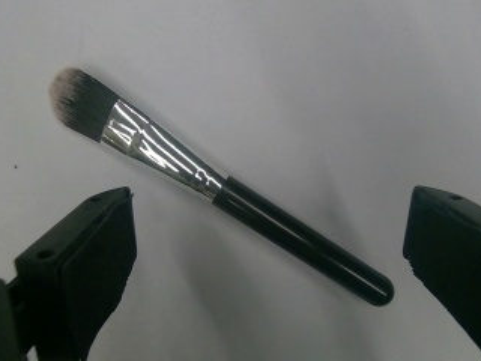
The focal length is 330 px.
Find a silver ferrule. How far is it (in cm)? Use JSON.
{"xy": [133, 134], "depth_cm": 11.7}
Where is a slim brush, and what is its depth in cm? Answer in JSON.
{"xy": [93, 110], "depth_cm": 11.2}
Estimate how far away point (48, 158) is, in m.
0.121
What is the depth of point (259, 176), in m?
0.125
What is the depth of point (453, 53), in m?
0.125
